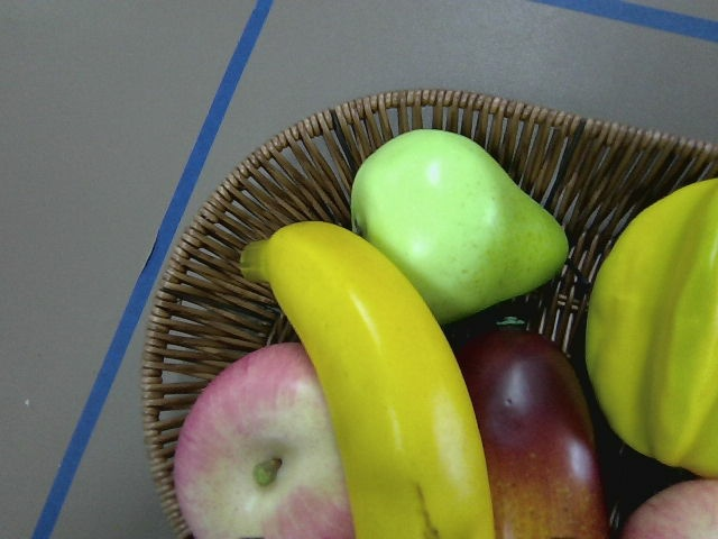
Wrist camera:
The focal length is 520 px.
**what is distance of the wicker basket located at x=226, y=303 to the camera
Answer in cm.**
24.4

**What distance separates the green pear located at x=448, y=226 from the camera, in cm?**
18.0

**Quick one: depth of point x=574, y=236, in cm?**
23.1

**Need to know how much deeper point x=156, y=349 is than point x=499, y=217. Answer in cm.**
4.2

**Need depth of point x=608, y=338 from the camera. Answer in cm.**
19.3

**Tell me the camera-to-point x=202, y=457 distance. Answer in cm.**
17.7

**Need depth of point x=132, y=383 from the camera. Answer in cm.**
27.1

